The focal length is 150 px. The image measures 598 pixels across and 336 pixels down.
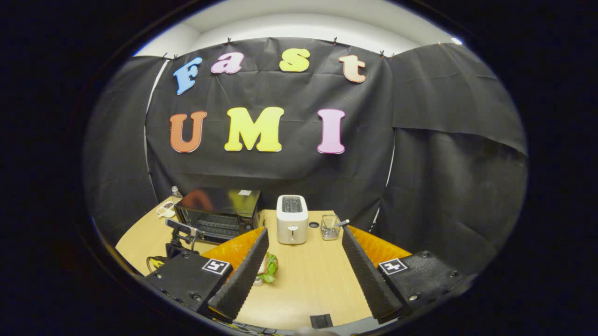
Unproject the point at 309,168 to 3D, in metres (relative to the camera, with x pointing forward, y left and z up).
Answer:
(0.886, -0.052, 0.020)

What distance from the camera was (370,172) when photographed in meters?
0.923

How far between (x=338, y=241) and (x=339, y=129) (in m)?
0.692

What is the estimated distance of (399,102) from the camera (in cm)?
77.4

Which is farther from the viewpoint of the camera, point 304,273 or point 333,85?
point 333,85

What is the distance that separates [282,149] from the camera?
0.858 m

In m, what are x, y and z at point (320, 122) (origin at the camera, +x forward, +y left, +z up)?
(0.838, -0.113, 0.326)

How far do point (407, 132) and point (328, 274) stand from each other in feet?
3.167

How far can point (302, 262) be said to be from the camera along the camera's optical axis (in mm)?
457

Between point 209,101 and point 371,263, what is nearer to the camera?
point 371,263

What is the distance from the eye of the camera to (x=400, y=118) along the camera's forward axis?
2.575ft

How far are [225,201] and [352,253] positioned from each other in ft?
1.762

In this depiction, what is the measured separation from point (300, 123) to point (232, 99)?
18.33 inches

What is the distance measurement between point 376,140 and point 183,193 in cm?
142.2

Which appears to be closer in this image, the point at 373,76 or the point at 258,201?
the point at 258,201

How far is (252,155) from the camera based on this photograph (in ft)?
2.789

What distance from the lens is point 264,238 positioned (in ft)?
0.399

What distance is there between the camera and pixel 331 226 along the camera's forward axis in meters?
0.581

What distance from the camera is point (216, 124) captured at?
77.6cm

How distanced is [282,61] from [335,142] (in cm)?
70.3

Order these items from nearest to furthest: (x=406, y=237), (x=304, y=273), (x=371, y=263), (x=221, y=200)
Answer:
(x=371, y=263) < (x=304, y=273) < (x=221, y=200) < (x=406, y=237)

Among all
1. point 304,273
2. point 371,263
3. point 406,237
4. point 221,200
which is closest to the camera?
point 371,263

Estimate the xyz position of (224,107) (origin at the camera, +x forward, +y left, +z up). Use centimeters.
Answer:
(76.0, 47.6, 44.6)
